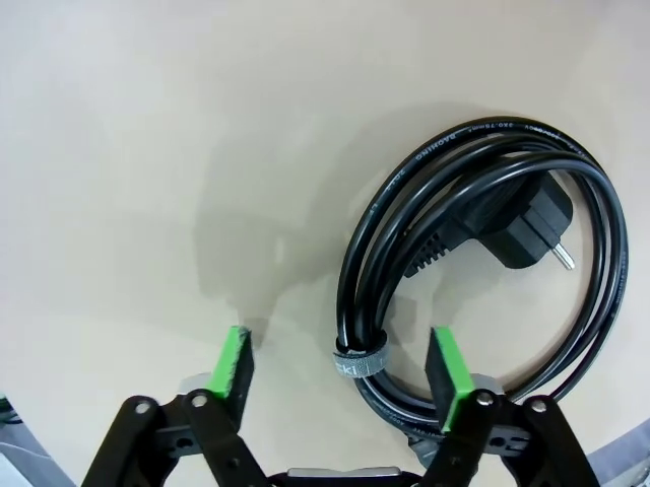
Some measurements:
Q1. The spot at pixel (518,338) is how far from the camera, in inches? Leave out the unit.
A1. 6.3

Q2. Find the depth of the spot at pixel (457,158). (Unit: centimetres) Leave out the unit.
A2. 11.8

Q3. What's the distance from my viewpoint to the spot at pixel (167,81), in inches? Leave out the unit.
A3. 4.6

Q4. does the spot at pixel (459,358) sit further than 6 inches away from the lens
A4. No

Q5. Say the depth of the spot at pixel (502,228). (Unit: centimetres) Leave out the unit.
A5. 11.1

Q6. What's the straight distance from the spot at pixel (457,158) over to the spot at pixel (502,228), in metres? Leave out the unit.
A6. 0.029

